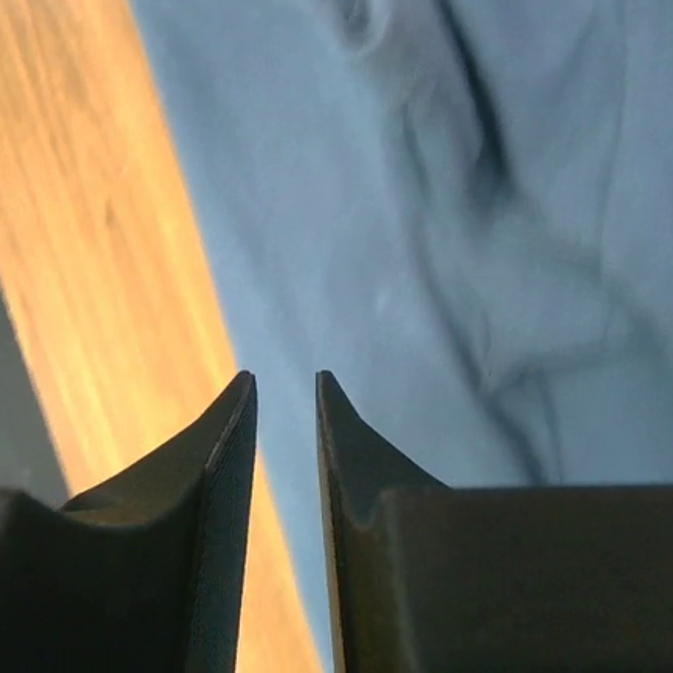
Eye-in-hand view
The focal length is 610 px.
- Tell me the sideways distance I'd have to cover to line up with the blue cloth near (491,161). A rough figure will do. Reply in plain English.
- Lining my fingers up with the blue cloth near (491,161) takes a sideways move of 55 millimetres to the right.
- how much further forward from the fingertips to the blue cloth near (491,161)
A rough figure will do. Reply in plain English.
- Looking down the gripper's axis, the fingertips are behind the blue cloth near (491,161) by 54 millimetres.
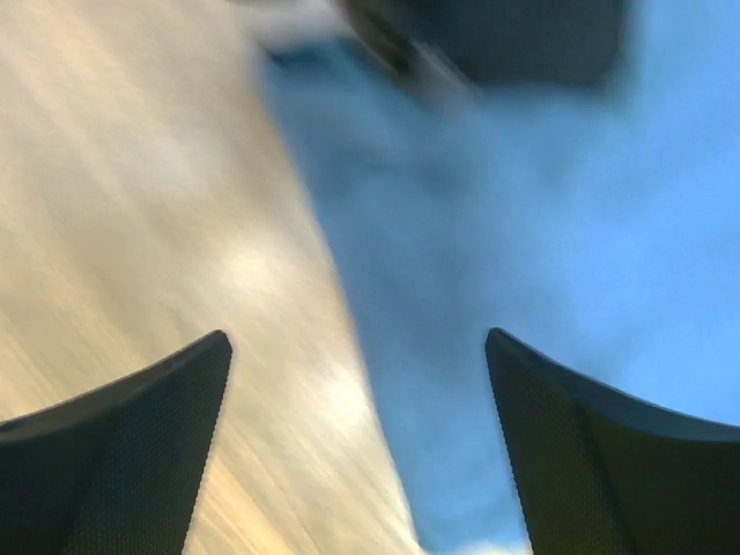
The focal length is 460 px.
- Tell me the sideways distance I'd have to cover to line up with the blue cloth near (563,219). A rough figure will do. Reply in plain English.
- Lining my fingers up with the blue cloth near (563,219) takes a sideways move of 92 millimetres to the right.
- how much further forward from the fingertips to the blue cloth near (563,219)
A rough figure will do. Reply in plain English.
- Looking down the gripper's axis, the fingertips are behind the blue cloth near (563,219) by 71 millimetres.
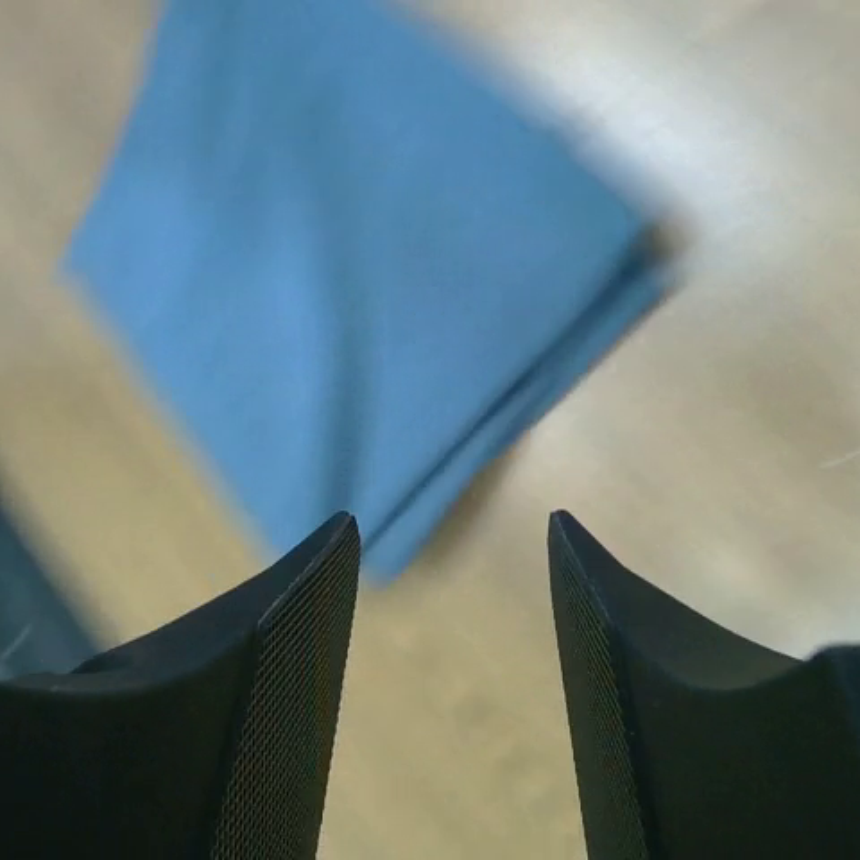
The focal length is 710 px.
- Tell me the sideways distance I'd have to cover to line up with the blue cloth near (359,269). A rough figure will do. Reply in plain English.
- Lining my fingers up with the blue cloth near (359,269) takes a sideways move of 42 millimetres to the left.
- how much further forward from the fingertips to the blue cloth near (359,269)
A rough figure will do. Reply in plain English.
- Looking down the gripper's axis, the fingertips are behind the blue cloth near (359,269) by 159 millimetres.
